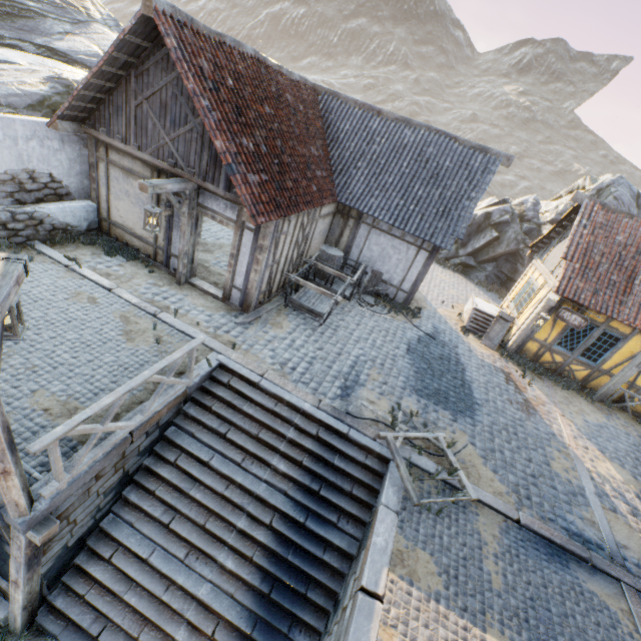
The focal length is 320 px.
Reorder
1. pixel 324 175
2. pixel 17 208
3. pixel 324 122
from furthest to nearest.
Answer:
pixel 324 122 → pixel 324 175 → pixel 17 208

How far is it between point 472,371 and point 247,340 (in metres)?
7.44

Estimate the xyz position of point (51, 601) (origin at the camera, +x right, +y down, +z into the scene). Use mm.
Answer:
(-4713, 4924, 5617)

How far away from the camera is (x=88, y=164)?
9.32 meters

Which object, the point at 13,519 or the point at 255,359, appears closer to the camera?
the point at 13,519

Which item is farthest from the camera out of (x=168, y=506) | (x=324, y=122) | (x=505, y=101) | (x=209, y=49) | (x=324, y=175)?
(x=505, y=101)

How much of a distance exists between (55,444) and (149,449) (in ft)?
9.10

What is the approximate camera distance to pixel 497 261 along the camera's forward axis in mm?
19391

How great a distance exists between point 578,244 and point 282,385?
11.1 metres

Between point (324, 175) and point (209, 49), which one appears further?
point (324, 175)

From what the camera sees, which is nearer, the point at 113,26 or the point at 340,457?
the point at 340,457

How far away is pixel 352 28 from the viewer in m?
76.0

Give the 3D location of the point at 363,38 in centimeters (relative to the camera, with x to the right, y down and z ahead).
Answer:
(1009, -6686, 7600)

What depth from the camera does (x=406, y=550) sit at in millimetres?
5355

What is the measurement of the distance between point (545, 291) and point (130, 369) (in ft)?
43.8

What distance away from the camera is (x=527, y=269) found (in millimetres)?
14477

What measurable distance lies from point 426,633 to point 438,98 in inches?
3566

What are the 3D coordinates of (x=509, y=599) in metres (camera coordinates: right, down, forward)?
(3.09, 4.57, 5.25)

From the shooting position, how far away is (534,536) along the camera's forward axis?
20.9 feet

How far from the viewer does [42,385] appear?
5.64 metres

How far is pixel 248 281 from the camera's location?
876cm

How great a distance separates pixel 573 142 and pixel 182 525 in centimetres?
9983

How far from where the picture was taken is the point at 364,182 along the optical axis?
451 inches
